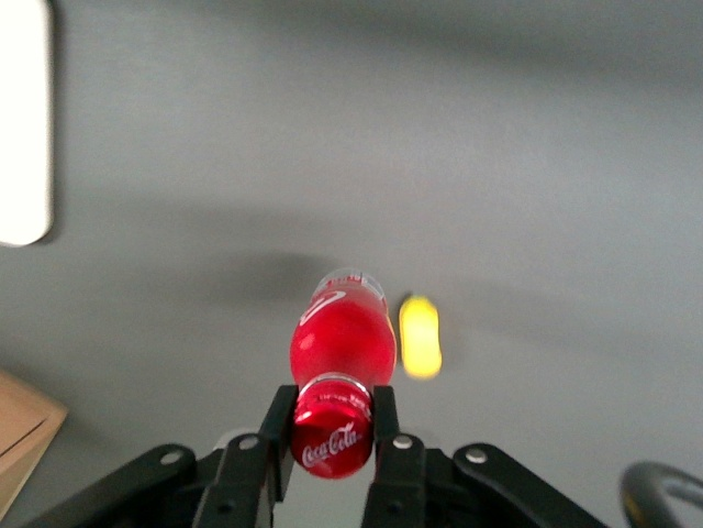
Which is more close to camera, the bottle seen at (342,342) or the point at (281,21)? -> The closer one is the bottle seen at (342,342).
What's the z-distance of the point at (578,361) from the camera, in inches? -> 18.6 in from the camera.
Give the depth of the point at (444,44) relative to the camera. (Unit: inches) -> Depth: 15.2 in.
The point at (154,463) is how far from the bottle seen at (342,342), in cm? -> roughly 8.7 cm
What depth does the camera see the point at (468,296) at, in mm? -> Estimated at 454 mm.
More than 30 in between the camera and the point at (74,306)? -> No.
